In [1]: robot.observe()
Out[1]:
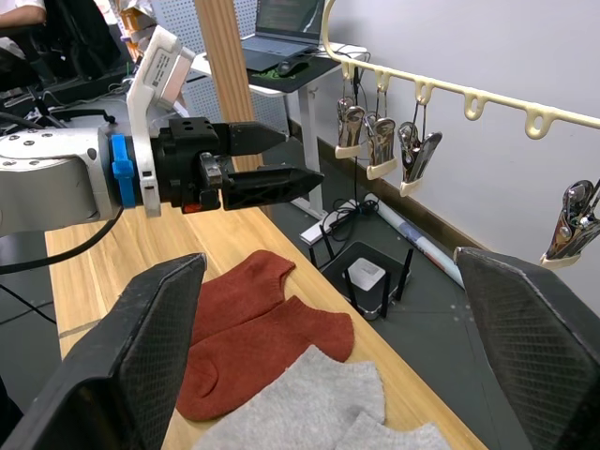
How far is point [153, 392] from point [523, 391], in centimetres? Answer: 7.3
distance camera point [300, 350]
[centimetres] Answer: 39.6
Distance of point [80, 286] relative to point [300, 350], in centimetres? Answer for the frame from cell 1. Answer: 30.4
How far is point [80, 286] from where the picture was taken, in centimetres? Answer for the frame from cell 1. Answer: 47.9
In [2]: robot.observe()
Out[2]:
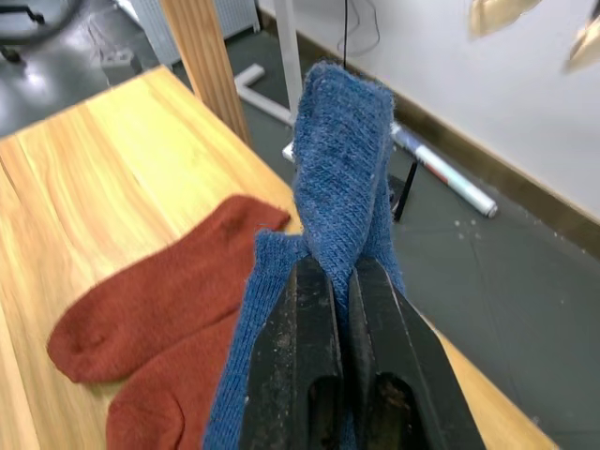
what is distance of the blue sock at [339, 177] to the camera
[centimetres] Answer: 9.2
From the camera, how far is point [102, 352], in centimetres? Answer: 24.2
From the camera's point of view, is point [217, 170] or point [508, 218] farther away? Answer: point [508, 218]
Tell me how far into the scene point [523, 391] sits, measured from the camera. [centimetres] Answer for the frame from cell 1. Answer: 7.4
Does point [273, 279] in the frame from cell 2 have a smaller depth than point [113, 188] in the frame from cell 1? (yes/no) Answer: yes
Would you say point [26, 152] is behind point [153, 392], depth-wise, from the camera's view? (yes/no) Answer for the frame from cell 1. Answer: yes
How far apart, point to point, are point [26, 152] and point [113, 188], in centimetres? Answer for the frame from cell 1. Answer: 5.0
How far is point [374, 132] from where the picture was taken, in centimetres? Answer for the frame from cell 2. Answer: 9.5
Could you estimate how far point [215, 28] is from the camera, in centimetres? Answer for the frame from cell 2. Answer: 42.0
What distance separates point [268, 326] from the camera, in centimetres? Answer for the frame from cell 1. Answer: 42.1
